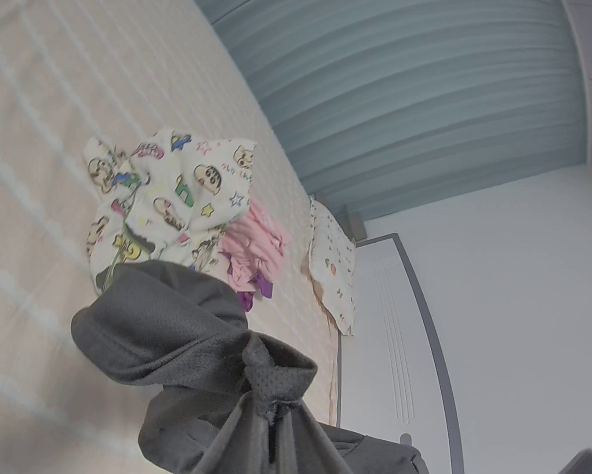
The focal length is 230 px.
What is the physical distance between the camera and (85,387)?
5.43 inches

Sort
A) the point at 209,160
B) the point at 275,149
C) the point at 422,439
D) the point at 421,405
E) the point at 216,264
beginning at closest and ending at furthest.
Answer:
the point at 209,160
the point at 216,264
the point at 422,439
the point at 421,405
the point at 275,149

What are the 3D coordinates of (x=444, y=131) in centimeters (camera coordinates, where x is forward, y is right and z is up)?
(137.8, 100.9, 73.8)

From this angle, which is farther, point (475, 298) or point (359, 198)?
point (359, 198)

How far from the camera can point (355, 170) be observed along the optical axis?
5.335 ft

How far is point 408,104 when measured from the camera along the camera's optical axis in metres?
1.318

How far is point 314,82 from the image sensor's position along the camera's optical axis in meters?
1.311

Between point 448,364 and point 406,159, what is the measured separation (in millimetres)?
1312

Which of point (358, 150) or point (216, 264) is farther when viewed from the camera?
point (358, 150)

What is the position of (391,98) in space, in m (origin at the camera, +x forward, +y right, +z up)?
(1.316, 0.608, 0.880)

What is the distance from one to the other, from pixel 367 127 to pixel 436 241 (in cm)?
83.6

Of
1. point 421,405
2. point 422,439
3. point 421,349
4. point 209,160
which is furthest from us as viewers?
point 421,349

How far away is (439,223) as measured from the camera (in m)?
1.438

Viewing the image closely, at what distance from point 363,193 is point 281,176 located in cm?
90.8

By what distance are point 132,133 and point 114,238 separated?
22.2 cm

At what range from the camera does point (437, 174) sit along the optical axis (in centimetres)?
155.7

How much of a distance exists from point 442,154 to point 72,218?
189.8 cm

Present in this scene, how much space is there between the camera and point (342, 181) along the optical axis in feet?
5.543

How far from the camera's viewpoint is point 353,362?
88.0 cm

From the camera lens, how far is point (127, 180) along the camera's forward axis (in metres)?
0.255

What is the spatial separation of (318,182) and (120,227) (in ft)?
5.213

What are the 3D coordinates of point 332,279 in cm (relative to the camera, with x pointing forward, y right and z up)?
(93.3, 15.4, -17.4)

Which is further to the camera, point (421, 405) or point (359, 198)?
point (359, 198)
